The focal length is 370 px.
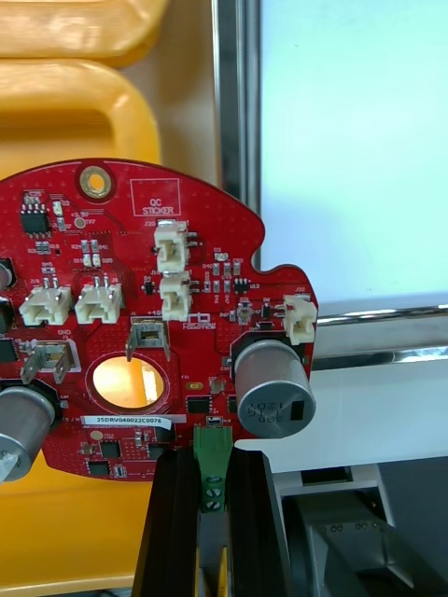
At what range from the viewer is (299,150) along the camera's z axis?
0.20 metres

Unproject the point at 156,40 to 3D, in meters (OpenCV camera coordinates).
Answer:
(-0.028, -0.120, 0.175)

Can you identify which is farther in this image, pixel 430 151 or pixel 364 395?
pixel 364 395

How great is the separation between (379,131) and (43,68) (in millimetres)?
167

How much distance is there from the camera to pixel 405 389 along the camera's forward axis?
283 millimetres

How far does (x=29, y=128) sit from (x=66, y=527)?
0.27 m

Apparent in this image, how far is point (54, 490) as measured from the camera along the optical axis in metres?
0.29

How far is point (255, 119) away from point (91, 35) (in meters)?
0.10

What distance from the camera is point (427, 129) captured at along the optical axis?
0.20 metres

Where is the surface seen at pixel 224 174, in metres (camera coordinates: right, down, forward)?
(0.004, -0.055, 0.175)

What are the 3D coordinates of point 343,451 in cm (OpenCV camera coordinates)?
(10.7, 13.6, 30.6)

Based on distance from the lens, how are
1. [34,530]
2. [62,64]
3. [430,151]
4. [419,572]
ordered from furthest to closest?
1. [419,572]
2. [34,530]
3. [430,151]
4. [62,64]

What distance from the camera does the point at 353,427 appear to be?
11.63 inches

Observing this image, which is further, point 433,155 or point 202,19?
point 433,155

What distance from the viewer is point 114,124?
0.13m

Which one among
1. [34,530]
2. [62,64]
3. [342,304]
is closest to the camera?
[62,64]

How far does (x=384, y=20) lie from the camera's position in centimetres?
17.8

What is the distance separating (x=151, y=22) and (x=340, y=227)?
0.15 metres

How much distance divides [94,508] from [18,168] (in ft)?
0.82

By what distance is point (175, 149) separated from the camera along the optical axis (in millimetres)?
197

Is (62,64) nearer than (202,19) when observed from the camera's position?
Yes

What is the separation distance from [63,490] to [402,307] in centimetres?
29.3

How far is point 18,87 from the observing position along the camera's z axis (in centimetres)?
12.2
